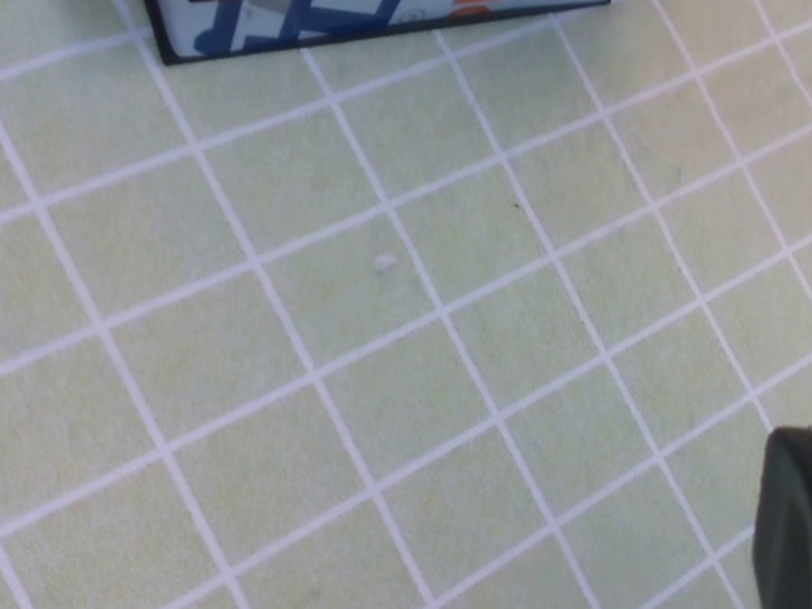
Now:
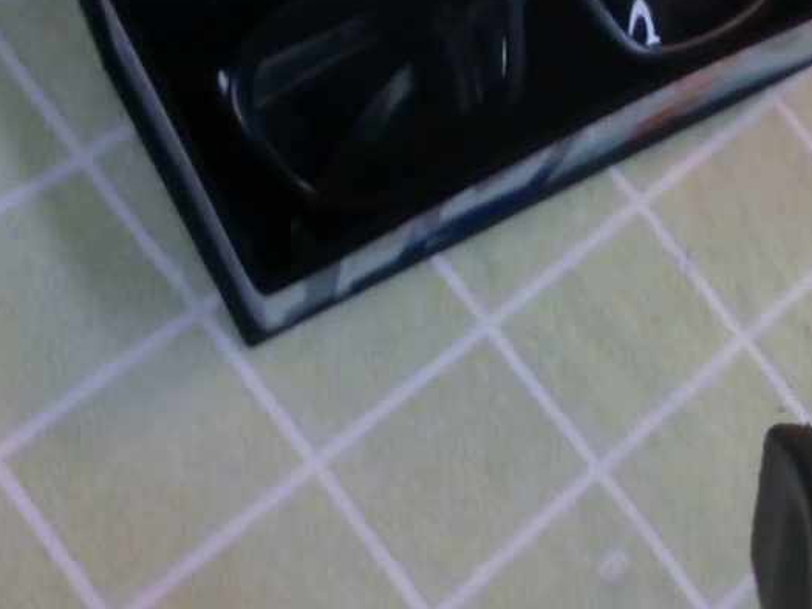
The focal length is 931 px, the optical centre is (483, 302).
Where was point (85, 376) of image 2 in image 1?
[51, 51]
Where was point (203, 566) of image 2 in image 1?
[105, 186]
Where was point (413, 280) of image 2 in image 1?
[287, 58]
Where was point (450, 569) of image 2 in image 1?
[274, 235]
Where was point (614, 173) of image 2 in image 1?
[438, 35]
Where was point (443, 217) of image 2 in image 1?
[315, 4]
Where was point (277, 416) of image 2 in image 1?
[176, 112]
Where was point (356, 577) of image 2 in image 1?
[209, 222]
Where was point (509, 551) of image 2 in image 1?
[316, 236]
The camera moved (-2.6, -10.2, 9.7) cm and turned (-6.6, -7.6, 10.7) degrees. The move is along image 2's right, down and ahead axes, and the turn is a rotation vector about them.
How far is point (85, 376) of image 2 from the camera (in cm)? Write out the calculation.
Match in image 1: (51, 51)
Lens distortion: small
With the camera's turn undone = (51, 51) rotated by (6.6, 7.6, -10.7) degrees = (134, 22)
Shift in y = 22 − 376 = -354 px
Pixels from centre = 22 − 302 = -280 px
Depth = (focal length × move down − pixels from centre × move ahead) / shift = (931 × (-10.2) − (-280) × 9.7) / (-354) = (-9496.2 − (-2716)) / (-354) = -6780.2 / (-354) = 19.2 cm
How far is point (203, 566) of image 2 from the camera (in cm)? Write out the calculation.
Match in image 1: (105, 186)
Lens distortion: small
With the camera's turn undone = (105, 186) rotated by (6.6, 7.6, -10.7) degrees = (213, 143)
Shift in y = 143 − 566 = -423 px
Pixels from centre = 143 − 302 = -159 px
Depth = (focal length × move down − pixels from centre × move ahead) / shift = (931 × (-10.2) − (-159) × 9.7) / (-423) = (-9496.2 − (-1542.3)) / (-423) = -7953.9 / (-423) = 18.8 cm
